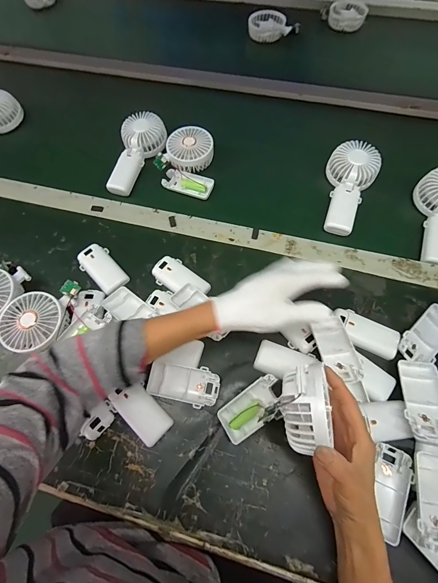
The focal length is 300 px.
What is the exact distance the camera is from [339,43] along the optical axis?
2.748ft

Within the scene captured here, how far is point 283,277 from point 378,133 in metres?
0.552

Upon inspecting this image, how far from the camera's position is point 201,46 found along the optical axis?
3.138 feet

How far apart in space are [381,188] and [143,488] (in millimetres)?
712

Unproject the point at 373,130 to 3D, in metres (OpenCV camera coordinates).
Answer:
(0.346, -0.363, 0.685)

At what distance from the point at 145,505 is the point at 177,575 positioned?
4.81 inches

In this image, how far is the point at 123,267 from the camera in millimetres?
496

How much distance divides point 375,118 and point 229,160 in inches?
13.52

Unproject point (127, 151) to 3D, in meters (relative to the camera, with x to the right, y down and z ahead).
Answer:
(-0.180, -0.275, 0.589)

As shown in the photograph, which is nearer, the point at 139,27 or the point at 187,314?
the point at 187,314

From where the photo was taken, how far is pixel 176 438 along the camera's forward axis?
0.395m

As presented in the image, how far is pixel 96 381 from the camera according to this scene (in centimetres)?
32.0

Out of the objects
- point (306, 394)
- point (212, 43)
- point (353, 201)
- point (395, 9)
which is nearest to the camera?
point (306, 394)

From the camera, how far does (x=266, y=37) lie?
2.556 feet

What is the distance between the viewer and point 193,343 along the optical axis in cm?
42.1

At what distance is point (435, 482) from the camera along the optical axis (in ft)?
1.138

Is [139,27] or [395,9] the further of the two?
[139,27]

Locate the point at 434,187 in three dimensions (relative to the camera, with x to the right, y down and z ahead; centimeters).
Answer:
(36.7, -17.9, 52.4)

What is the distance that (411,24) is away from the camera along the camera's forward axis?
0.783m

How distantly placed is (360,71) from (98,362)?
1031 millimetres

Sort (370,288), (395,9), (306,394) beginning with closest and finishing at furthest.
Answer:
(306,394), (370,288), (395,9)

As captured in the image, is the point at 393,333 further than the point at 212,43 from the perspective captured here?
No

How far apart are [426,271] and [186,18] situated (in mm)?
1033
